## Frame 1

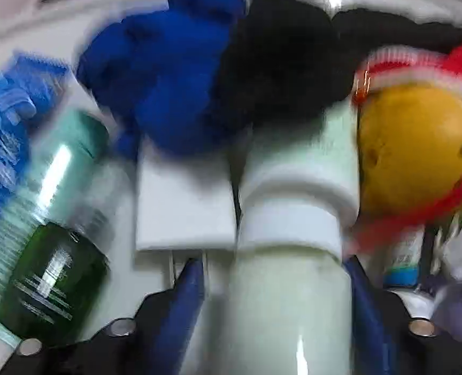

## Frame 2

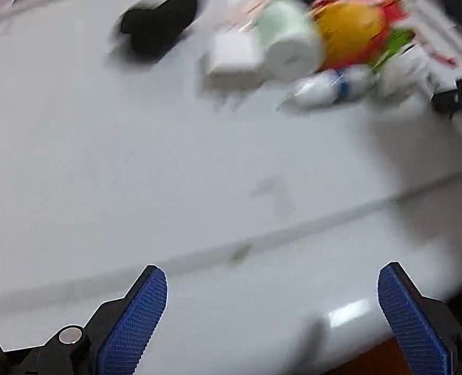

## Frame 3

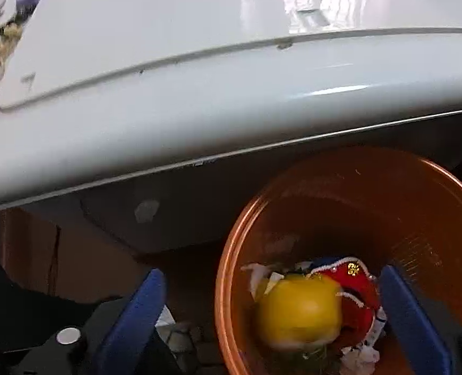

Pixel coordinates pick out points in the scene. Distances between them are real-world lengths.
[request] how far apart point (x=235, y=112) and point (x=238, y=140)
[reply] 0.6 inches
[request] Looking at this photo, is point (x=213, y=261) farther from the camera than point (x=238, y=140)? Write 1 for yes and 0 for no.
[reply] 1
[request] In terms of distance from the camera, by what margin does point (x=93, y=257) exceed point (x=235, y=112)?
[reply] 13.3 inches
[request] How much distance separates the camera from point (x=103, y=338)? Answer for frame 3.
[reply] 3.0 inches
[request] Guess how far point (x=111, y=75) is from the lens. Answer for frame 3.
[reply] 8.0 inches
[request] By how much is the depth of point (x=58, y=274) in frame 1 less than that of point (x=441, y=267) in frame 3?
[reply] 6.3 inches
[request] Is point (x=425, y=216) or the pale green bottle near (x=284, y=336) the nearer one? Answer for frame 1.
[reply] The pale green bottle near (x=284, y=336)
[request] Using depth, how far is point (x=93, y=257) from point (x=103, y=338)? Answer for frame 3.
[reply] 19.2 inches
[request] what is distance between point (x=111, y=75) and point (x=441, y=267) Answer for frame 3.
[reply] 12.9 inches
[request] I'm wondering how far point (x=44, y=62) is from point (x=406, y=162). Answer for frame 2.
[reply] 12.3 inches
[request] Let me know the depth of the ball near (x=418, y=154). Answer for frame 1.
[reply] 4.0 inches
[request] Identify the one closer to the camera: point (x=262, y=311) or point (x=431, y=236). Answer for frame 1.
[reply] Point (x=262, y=311)
